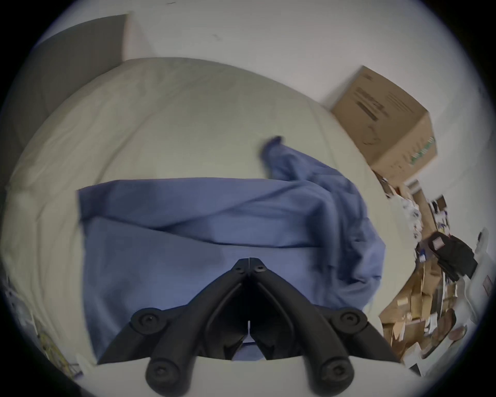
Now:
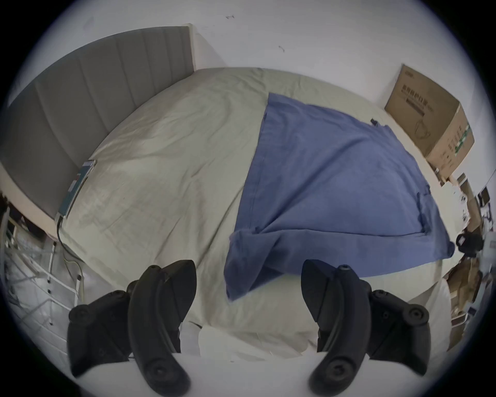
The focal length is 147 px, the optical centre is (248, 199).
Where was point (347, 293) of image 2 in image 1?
on the gripper
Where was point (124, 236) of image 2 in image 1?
out of view
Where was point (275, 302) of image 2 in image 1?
out of view
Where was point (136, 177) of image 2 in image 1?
out of view
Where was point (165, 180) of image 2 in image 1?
out of view
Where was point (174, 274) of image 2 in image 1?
on the gripper
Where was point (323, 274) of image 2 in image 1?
on the gripper
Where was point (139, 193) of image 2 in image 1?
out of view
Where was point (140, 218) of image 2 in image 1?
out of view
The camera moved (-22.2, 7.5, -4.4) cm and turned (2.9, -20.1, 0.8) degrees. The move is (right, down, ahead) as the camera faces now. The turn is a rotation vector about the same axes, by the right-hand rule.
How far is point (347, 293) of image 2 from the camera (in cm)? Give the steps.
Same point in image 1: it moves with the camera, so can't triangulate
Estimated depth ≈ 5.0 cm
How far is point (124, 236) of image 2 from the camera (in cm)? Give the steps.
Same point in image 1: out of view, so can't triangulate
Estimated depth ≈ 15.6 cm
